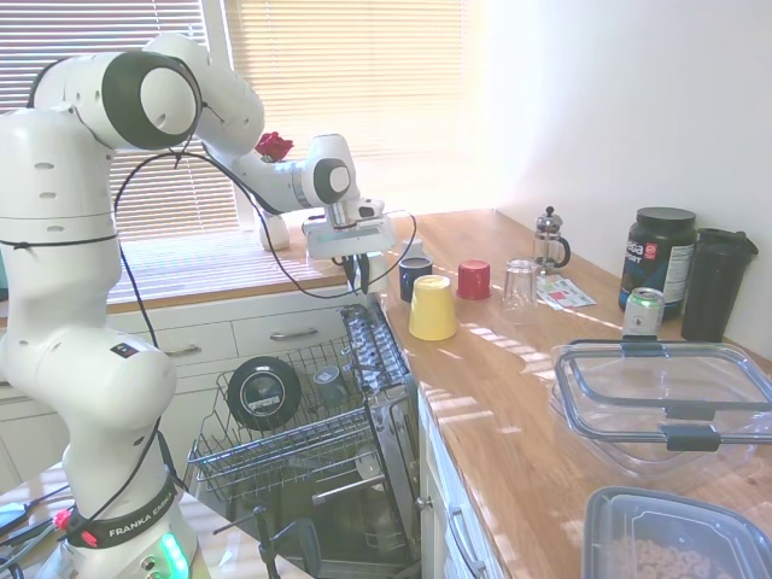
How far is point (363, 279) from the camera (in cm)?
105.8
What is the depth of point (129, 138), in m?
0.515
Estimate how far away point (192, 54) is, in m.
0.589
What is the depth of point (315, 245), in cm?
104.2
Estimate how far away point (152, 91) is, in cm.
49.0
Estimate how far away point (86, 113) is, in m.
0.513
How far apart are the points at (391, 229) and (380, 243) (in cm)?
3.9
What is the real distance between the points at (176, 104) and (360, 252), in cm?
56.4
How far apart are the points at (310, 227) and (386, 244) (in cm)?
17.3
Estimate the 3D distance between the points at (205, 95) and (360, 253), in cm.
49.0
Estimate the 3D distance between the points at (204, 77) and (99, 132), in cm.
15.1
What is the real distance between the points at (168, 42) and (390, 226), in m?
0.519
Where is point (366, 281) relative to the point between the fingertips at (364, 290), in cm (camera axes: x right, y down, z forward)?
0.4, -1.9, -2.2
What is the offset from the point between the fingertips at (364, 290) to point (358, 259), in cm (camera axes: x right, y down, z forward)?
-1.2, -6.7, -4.0
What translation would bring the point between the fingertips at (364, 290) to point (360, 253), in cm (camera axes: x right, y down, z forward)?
-0.9, -8.0, -4.7
